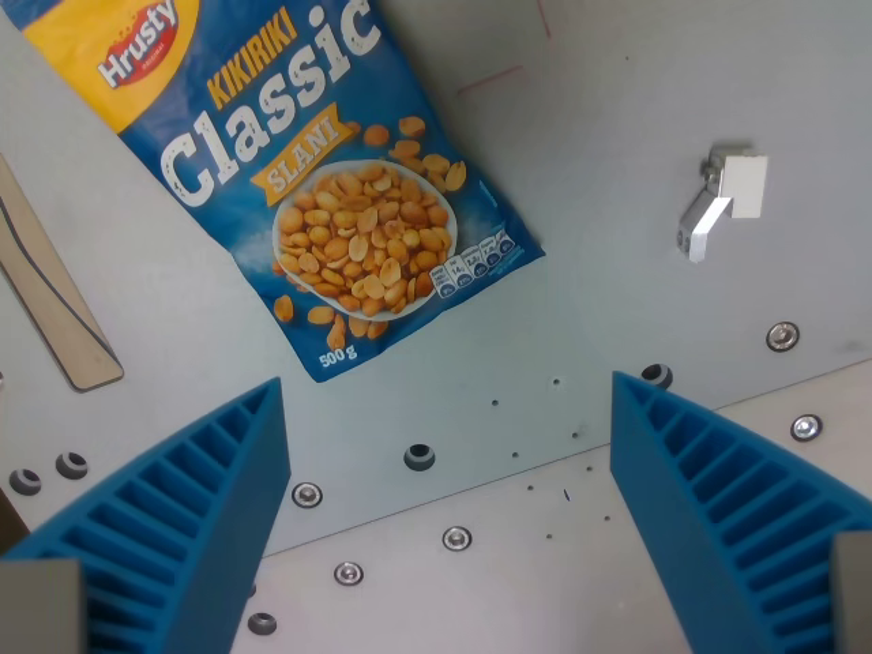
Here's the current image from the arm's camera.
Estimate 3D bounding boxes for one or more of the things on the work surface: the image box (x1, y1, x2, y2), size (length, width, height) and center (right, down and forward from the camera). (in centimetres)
- white metal bracket: [677, 146, 768, 263]; [5.6, 3.2, 1.7]; [14.3, -6.1, 41.6] cm

